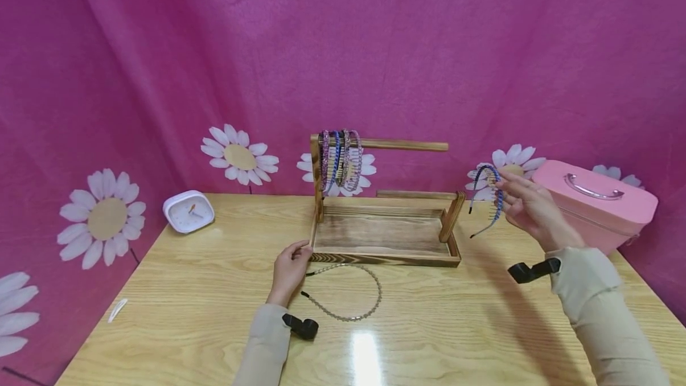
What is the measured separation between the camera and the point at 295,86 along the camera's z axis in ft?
1.739

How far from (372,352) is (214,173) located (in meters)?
0.547

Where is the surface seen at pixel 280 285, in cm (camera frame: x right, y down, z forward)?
(-10.4, 17.1, 47.2)

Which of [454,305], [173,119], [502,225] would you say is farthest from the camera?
[502,225]

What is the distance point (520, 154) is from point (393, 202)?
0.304 meters

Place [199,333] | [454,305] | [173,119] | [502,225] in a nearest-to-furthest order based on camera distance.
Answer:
[199,333], [454,305], [173,119], [502,225]

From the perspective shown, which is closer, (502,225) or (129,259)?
(129,259)

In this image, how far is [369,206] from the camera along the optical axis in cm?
67.8

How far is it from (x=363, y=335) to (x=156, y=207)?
509mm

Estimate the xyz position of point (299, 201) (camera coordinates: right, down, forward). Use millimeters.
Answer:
(-114, 24, 734)

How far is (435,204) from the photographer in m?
0.691

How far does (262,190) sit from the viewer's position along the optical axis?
73.3 centimetres

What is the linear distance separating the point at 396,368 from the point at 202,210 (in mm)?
507

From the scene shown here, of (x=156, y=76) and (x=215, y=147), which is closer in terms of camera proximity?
(x=156, y=76)

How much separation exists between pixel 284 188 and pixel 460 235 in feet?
1.432

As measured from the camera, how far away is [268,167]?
2.164 ft

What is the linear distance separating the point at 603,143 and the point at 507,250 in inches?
12.37

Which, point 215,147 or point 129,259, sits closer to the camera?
point 129,259

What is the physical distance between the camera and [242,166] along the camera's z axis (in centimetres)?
67.2

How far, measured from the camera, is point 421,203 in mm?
701

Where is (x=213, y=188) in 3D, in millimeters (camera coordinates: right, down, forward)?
(-331, -13, 721)

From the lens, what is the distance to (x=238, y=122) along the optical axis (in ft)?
1.889

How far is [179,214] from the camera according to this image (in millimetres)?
608
